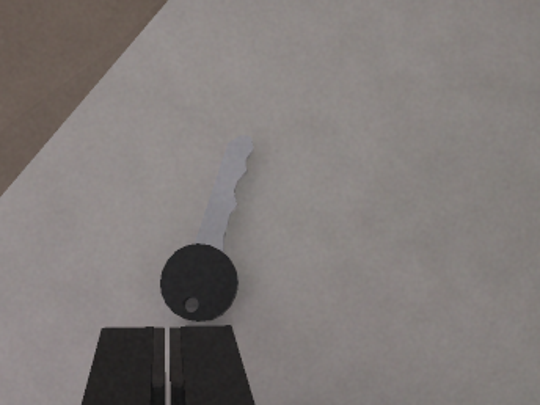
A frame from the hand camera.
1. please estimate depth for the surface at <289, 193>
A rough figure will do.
Depth: 14 cm.
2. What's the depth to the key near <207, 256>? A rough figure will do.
It's 13 cm away.
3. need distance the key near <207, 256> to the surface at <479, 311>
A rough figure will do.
Looks like 6 cm.
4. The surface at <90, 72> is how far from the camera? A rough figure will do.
I'd estimate 15 cm.
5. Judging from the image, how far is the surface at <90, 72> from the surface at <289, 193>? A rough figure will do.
Roughly 7 cm in a straight line.
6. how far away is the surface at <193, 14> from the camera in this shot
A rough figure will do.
The camera is 16 cm from the surface at <193, 14>.
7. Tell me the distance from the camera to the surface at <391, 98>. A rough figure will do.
It's about 15 cm away.
